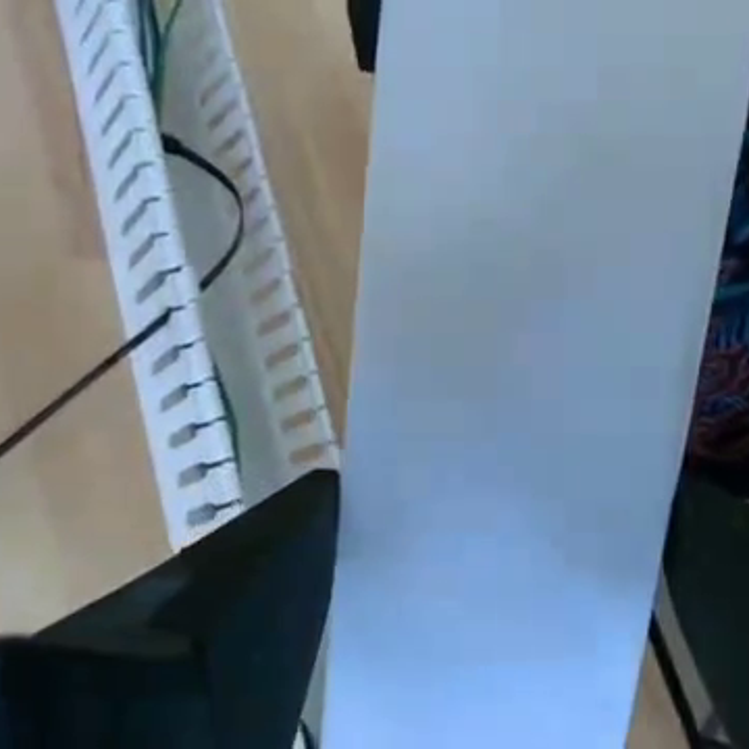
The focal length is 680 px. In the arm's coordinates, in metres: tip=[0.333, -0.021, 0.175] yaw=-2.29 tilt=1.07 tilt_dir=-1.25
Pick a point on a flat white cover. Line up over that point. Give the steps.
Flat white cover: at (546, 313)
Where the gripper would land: (499, 497)
Offset right in the image ≈ -0.016 m (measured in the arm's xy plane; from this camera angle, the point appears right of the landing spot)
Offset up in the image ≈ 0.017 m
Image right, in the arm's axes = (cos(yaw), sin(yaw)) = (cos(-2.29), sin(-2.29)) = (-0.659, -0.752)
Image up, in the arm's axes = (-sin(yaw), cos(yaw)) = (0.752, -0.659)
Move = offset right * image right + offset up * image up = -0.016 * (-0.659, -0.752) + 0.017 * (0.752, -0.659) = (0.023, 0.001) m
Target = tip + move = (0.333, -0.021) + (0.023, 0.001) = (0.356, -0.020) m
Length of the move = sqrt(0.023^2 + 0.001^2) = 0.023 m
Lined up already (within 0.02 m)? 0.023 >= 0.02, so no
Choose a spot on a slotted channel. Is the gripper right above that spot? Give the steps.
Slotted channel: at (192, 385)
Where the gripper would land: (499, 497)
Offset right in the image ≈ -0.004 m
Offset up in the image ≈ 0.074 m
Image right, in the arm's axes = (cos(yaw), sin(yaw)) = (cos(-2.29), sin(-2.29)) = (-0.659, -0.752)
Image up, in the arm's axes = (-sin(yaw), cos(yaw)) = (0.752, -0.659)
Move = offset right * image right + offset up * image up = -0.004 * (-0.659, -0.752) + 0.074 * (0.752, -0.659) = (0.058, -0.046) m
Target = tip + move = (0.333, -0.021) + (0.058, -0.046) = (0.391, -0.067) m
Length of the move = sqrt(0.058^2 + (-0.046)^2) = 0.074 m
Lined up (within 0.02 m)? 0.074 >= 0.02, so no
